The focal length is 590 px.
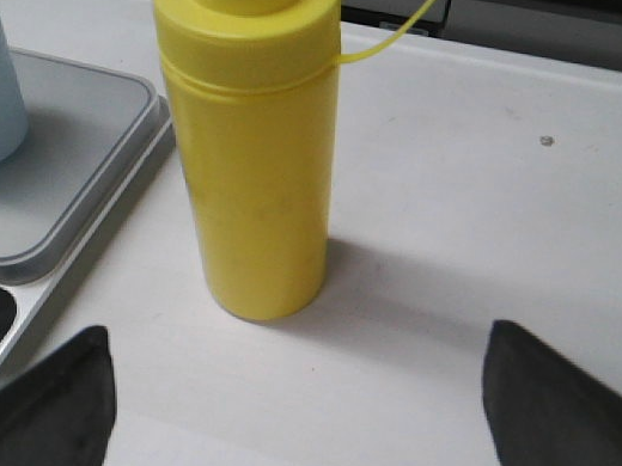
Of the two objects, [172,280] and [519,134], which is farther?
[519,134]

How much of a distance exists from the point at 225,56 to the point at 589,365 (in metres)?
0.227

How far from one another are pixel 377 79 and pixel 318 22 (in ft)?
0.826

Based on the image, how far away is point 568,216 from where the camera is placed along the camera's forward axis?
0.345 m

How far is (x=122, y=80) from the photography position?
0.354 meters

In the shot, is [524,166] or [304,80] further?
[524,166]

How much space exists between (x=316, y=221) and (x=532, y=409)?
16.5 centimetres

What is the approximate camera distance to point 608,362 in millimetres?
290

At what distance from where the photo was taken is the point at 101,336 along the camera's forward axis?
10.6cm

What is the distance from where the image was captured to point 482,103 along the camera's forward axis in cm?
40.5

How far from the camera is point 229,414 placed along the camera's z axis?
0.877 ft

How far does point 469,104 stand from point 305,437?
10.00 inches

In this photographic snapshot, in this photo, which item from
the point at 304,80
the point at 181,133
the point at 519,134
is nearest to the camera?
the point at 304,80

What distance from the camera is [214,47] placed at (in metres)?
0.171

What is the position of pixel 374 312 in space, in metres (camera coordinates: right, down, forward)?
(0.032, 0.040, 0.301)

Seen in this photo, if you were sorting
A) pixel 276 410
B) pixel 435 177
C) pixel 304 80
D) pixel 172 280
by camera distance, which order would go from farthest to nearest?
1. pixel 435 177
2. pixel 172 280
3. pixel 276 410
4. pixel 304 80

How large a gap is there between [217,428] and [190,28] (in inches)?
6.81

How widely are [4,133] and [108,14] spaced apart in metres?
0.209

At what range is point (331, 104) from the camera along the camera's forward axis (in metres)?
0.211

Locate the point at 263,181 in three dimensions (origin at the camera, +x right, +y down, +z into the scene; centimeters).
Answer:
(-1.7, -1.9, 21.5)

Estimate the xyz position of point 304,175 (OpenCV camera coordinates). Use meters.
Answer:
(-0.002, -0.022, 0.222)

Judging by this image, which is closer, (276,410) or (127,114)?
(276,410)

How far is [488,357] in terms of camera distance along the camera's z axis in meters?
0.114
